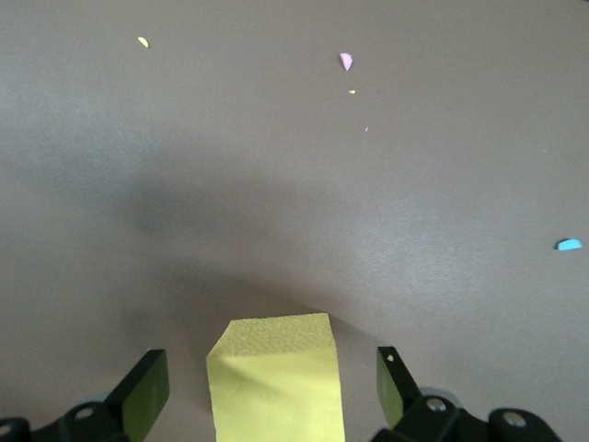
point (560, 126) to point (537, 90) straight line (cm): 2.6
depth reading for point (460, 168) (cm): 21.7
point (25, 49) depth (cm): 22.0
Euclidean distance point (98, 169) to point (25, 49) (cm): 8.8
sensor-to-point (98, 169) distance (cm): 22.0
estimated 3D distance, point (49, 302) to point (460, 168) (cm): 26.8
